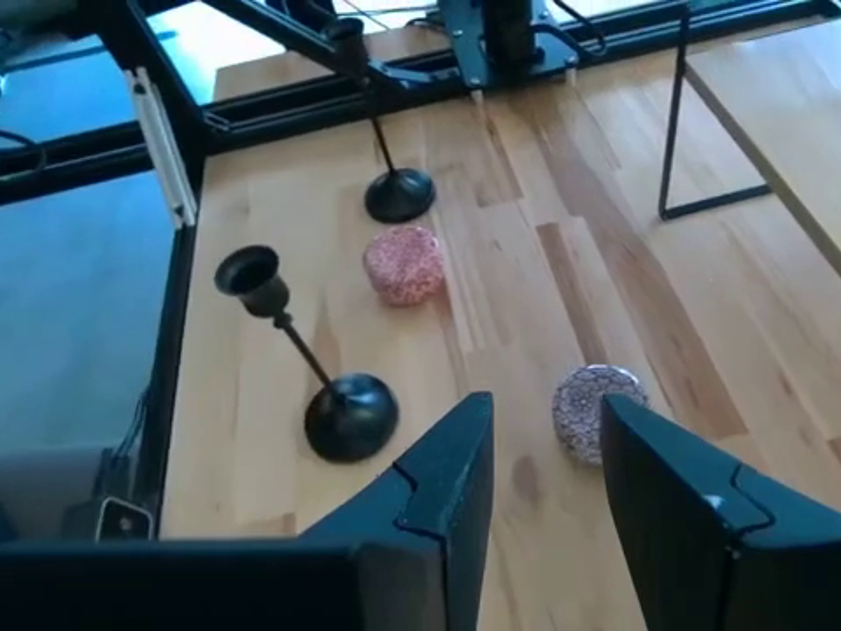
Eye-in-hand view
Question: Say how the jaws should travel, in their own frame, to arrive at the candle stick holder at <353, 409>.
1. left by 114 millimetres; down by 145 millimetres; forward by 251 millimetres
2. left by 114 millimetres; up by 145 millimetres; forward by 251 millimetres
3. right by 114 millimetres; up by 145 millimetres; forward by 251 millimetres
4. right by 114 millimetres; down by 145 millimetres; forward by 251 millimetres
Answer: 1. left by 114 millimetres; down by 145 millimetres; forward by 251 millimetres

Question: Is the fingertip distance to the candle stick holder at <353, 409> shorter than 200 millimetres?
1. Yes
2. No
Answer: 2. No

